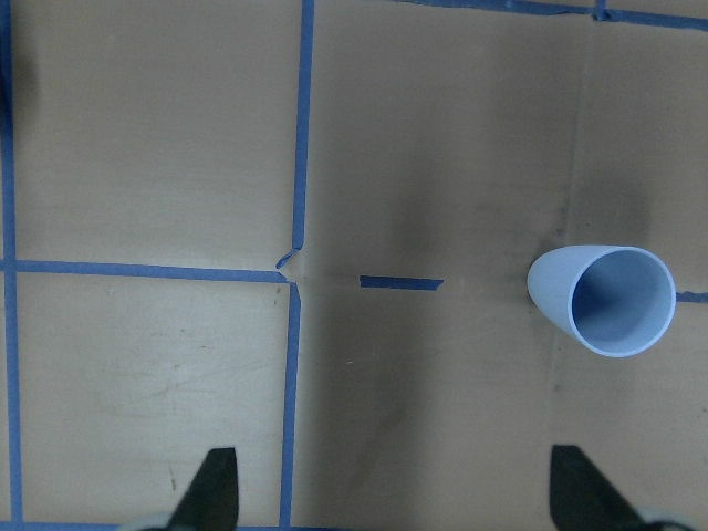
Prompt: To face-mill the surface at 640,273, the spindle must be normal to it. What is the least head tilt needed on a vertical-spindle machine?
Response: 80 deg

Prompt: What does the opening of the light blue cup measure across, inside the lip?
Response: 7.5 cm

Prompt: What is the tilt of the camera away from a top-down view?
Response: 8 deg

